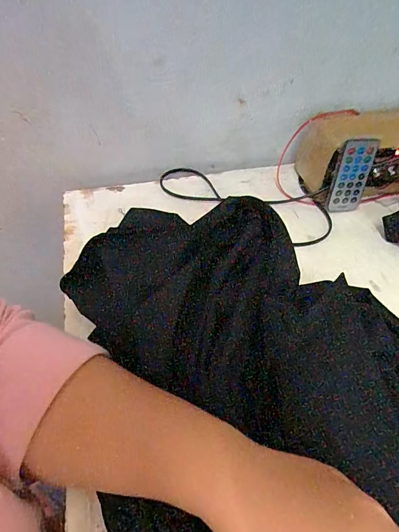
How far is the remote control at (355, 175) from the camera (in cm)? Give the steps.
Edges: (362, 138), (338, 212)
Real size parallel to the image plane ≈ 9.0 cm
Size in the image = √((362 − 338)² + (212 − 138)²) = 78 px
Focal length ≈ 360 px
Distance = focal length × real size ÷ size in the image = 360 × 9.0 ÷ 78 = 41.5 cm
